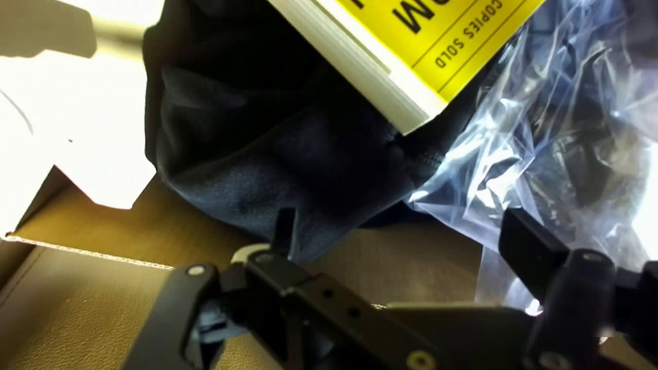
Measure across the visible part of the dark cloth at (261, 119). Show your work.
Physical size ≈ 18.2 cm
Edge pixels: (145, 64), (410, 191)
Size in pixels = √((410 − 145)² + (191 − 64)²) = 294 px
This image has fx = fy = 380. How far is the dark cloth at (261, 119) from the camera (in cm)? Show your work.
Depth = focal length × physical size ÷ size in pixels = 380 × 18.2 ÷ 294 = 23.5 cm
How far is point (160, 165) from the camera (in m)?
0.243
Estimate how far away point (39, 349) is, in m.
0.217
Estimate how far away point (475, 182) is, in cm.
25.7
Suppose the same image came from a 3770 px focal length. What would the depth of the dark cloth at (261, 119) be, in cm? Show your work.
Depth = focal length × physical size ÷ size in pixels = 3770 × 18.2 ÷ 294 = 233.4 cm
